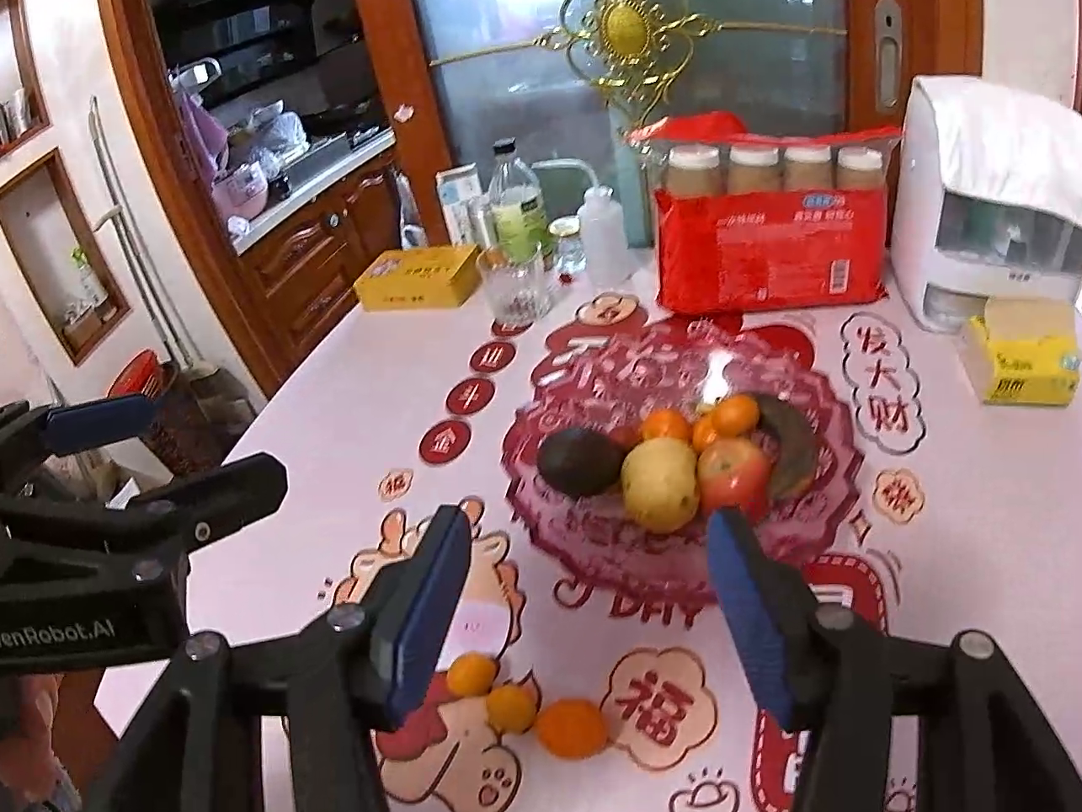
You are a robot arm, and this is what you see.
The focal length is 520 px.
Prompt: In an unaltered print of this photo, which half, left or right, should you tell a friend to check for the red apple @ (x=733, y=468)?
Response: right

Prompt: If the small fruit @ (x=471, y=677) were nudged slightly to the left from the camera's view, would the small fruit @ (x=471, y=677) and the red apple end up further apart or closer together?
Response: further apart

